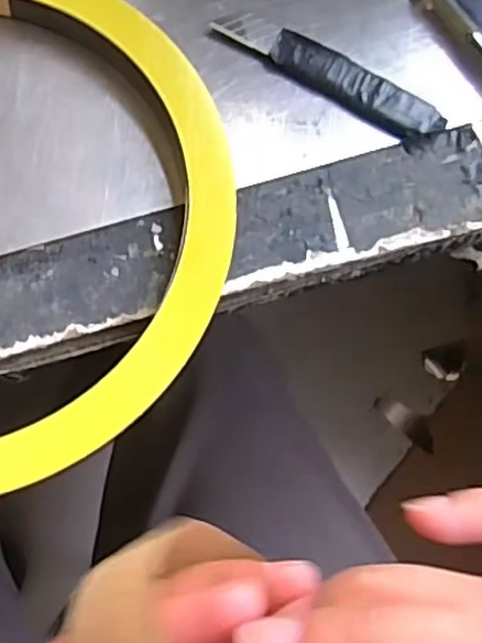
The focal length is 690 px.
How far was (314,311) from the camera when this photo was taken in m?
1.043

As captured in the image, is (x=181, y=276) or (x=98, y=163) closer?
(x=181, y=276)

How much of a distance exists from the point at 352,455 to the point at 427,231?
78.0cm

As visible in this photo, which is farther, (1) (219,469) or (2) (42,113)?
(1) (219,469)

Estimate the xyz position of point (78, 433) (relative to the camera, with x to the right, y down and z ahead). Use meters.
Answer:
(-0.055, 0.038, 0.227)

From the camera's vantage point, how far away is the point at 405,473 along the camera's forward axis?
3.350 feet

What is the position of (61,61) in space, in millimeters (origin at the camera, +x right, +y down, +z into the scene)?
(-78, -113, 292)

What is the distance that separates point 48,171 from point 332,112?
121 millimetres

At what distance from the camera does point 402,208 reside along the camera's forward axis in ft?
0.961

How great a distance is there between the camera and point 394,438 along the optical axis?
1.044m

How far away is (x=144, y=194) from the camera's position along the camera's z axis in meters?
0.276

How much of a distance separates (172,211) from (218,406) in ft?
0.721

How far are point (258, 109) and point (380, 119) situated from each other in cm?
5.0

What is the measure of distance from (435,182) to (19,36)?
0.187m

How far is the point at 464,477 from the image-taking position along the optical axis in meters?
1.002

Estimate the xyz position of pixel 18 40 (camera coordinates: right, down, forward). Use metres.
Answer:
(-0.098, -0.123, 0.293)

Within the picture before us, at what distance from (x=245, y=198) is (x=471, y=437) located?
863 millimetres

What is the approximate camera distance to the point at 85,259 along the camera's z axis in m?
0.266

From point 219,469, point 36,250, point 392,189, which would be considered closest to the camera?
point 36,250

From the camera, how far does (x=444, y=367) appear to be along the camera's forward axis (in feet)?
3.604

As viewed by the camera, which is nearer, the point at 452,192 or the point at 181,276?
the point at 181,276

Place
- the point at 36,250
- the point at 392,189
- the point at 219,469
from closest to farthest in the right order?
the point at 36,250 → the point at 392,189 → the point at 219,469

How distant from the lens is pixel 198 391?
479 mm
